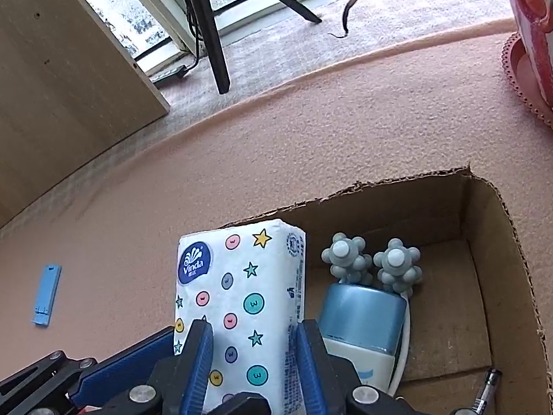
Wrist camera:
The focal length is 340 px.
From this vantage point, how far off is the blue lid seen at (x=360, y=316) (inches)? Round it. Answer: around 6 inches
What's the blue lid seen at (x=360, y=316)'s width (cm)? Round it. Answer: around 3 centimetres
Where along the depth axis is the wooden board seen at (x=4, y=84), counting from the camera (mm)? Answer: around 323 millimetres
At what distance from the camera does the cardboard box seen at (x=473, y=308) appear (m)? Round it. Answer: around 0.16 metres
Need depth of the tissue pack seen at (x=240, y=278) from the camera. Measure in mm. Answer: around 121 millimetres
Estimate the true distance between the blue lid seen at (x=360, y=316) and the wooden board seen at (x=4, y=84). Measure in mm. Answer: around 480 millimetres
